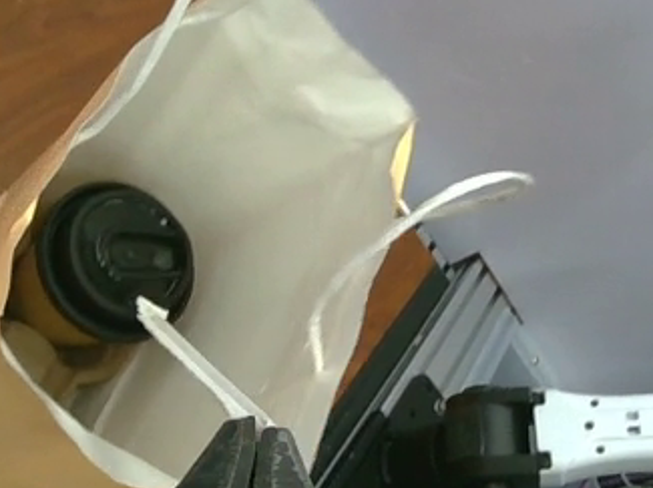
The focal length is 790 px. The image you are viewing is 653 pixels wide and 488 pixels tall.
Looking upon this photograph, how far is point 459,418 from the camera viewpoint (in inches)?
22.94

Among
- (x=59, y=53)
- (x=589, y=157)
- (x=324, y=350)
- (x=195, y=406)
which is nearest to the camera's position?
(x=324, y=350)

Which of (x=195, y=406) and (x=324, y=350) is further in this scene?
(x=195, y=406)

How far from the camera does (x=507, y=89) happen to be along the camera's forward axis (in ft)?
2.562

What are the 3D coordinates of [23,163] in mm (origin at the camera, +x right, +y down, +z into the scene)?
(-206, -54, 529)

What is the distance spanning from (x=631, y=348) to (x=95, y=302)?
0.649 m

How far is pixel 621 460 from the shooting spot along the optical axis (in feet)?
1.776

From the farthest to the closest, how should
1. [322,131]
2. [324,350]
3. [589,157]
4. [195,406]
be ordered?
[589,157], [322,131], [195,406], [324,350]

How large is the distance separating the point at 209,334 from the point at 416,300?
40.4 cm

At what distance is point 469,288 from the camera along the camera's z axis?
2.823 ft

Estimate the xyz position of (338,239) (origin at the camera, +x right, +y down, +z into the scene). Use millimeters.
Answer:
(5, -1, 373)

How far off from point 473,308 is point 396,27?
0.303m

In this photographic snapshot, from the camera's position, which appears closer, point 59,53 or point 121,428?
point 121,428

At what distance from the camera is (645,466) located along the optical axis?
547mm

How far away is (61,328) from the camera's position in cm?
40.7

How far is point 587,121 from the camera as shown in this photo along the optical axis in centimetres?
76.0

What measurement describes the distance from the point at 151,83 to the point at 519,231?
0.548 m

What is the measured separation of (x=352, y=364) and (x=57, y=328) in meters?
0.333

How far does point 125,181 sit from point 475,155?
473mm

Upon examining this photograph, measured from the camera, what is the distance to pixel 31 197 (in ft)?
0.737

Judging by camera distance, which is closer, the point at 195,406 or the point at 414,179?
the point at 195,406

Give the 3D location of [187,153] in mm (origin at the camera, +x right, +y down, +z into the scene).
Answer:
(-76, -49, 430)

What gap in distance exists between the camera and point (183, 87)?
397 mm
